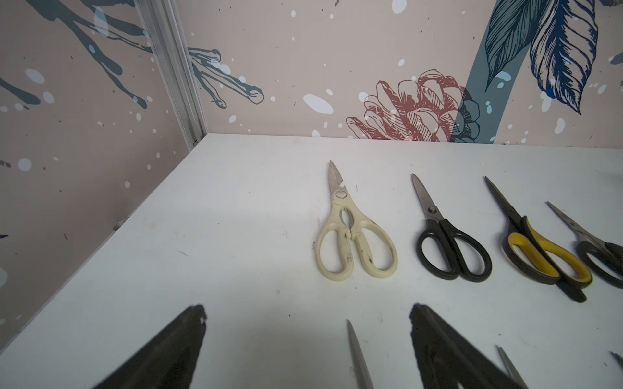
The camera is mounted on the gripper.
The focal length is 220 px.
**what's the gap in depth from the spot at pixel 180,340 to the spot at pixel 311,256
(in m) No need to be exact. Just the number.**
0.16

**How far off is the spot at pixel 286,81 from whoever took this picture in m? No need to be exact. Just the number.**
0.43

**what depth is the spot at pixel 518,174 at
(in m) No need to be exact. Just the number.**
0.34

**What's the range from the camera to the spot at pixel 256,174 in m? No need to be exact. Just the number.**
0.35

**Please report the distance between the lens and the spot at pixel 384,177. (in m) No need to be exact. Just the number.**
0.34

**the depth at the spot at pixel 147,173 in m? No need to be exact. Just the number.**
0.37

